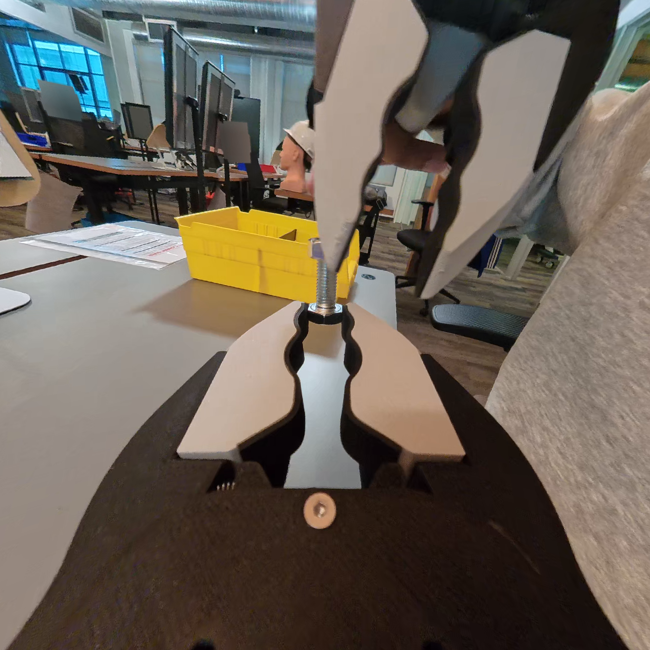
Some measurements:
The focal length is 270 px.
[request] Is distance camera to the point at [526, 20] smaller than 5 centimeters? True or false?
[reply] false
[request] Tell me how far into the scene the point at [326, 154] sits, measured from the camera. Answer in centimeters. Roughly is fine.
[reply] 10
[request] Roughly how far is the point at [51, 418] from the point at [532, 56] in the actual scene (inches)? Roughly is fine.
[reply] 14
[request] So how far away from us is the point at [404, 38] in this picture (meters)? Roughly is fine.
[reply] 0.09
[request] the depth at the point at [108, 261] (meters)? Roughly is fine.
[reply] 0.51
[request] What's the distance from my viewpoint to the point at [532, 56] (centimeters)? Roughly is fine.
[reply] 9
